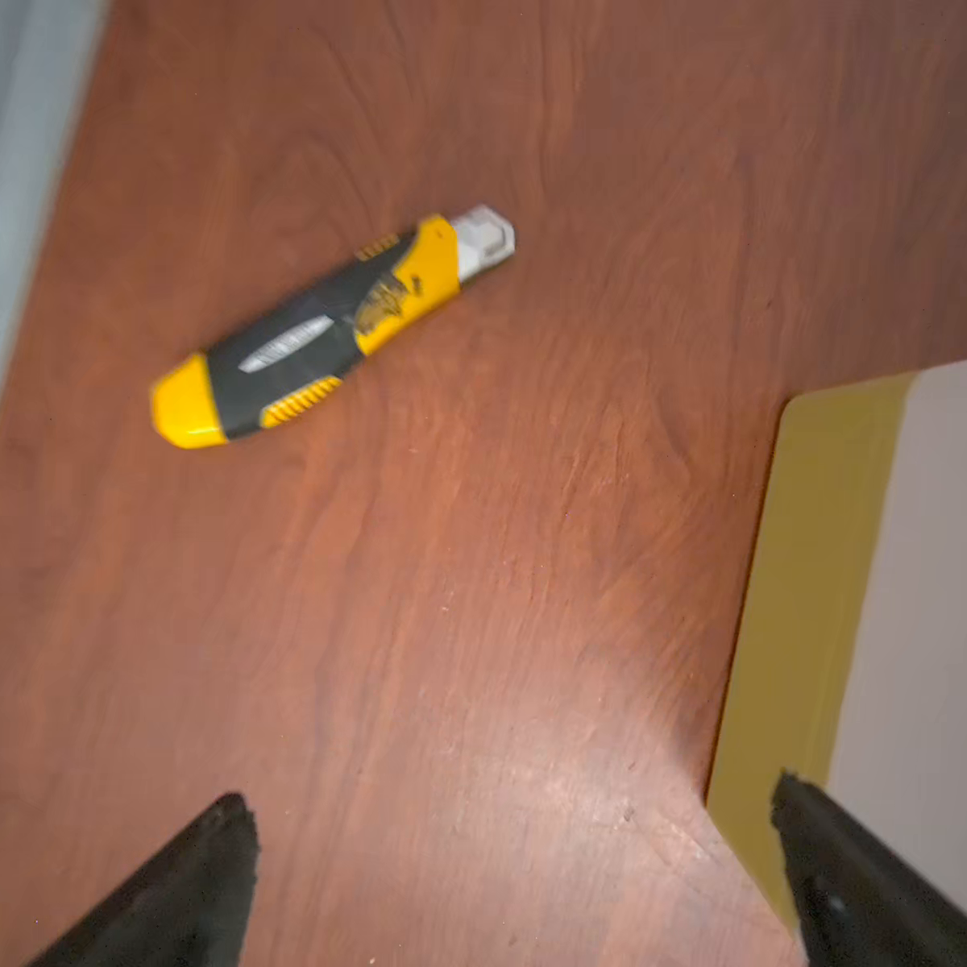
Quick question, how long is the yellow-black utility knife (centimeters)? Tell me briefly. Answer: Roughly 16.2 cm.
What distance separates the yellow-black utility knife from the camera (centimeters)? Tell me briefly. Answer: The depth is 21.3 cm.
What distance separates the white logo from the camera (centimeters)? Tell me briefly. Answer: The camera is 21.5 cm from the white logo.
